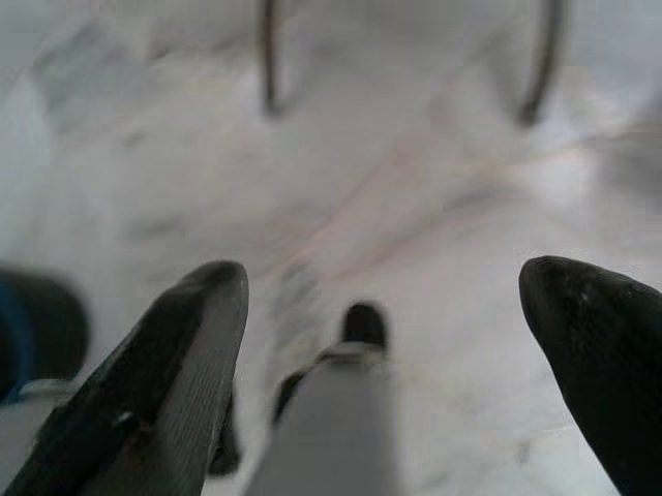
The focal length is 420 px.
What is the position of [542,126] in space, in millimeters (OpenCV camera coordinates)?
(314, -182, 621)

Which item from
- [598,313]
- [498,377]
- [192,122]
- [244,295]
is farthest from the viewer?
[192,122]

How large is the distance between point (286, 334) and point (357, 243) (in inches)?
7.06

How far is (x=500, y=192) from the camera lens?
2.048ft

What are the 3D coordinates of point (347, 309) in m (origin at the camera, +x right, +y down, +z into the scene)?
(0.024, 0.092, 0.640)

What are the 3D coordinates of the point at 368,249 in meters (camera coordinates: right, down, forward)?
(0.057, 0.002, 0.646)

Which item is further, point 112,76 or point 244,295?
point 112,76

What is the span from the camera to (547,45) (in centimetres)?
54.4

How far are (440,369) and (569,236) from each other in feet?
0.88

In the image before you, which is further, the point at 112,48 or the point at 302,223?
the point at 112,48

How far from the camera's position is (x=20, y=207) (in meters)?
0.82

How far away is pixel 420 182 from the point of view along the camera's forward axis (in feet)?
2.11

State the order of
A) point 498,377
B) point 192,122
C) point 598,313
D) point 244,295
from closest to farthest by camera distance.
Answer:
point 598,313 < point 244,295 < point 498,377 < point 192,122

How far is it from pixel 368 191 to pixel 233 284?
1.900ft

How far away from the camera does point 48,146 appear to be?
813mm

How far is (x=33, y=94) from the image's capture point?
2.693 ft

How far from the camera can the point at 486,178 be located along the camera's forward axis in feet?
2.06

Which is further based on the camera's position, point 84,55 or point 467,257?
point 84,55

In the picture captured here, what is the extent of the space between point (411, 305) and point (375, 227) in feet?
0.42

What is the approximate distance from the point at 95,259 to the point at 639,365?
0.87 m

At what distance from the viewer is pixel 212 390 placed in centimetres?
7.6

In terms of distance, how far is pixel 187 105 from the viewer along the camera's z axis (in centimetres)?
76.1

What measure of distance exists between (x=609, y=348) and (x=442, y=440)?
1.989 ft
